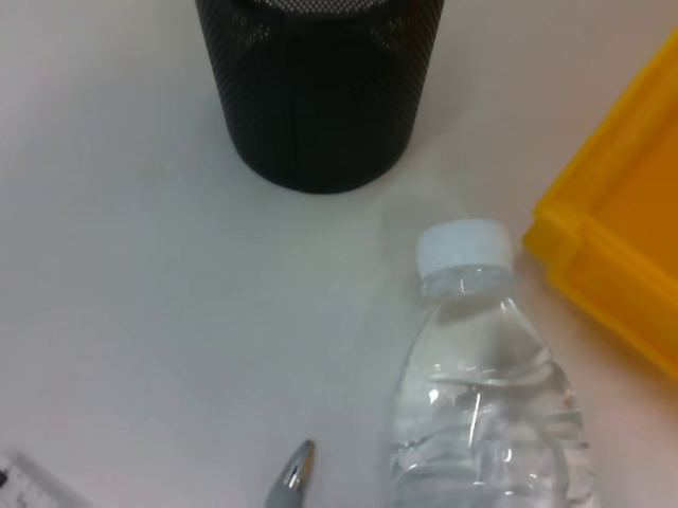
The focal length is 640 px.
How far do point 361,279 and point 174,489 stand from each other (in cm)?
9.7

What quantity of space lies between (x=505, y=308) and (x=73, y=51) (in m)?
0.210

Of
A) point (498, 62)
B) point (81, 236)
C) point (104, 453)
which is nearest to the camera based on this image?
point (104, 453)

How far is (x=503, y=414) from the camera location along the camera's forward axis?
0.207m

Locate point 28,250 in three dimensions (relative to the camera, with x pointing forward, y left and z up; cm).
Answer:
(24.3, 11.9, 0.2)

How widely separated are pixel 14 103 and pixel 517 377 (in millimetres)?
226

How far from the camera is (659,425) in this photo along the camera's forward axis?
0.226 m

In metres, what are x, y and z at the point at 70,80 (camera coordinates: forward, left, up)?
(0.272, 0.116, 0.074)

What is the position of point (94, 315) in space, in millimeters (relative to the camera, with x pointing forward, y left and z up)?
(234, 91, -22)

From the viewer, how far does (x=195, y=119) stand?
268mm

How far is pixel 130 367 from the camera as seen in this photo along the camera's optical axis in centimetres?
22.7

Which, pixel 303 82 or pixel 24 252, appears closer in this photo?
pixel 303 82

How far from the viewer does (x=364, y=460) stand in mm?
218

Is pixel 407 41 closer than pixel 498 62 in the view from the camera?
Yes

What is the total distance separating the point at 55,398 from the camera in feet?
0.731

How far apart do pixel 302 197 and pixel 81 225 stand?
85mm

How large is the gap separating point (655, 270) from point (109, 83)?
221 mm

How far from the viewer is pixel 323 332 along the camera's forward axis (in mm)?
234

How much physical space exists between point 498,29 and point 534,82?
3.1 centimetres

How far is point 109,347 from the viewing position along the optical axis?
0.230 meters

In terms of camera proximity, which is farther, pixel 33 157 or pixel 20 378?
pixel 33 157

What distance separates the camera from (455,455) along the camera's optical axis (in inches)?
8.06

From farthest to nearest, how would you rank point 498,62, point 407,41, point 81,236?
point 498,62
point 81,236
point 407,41
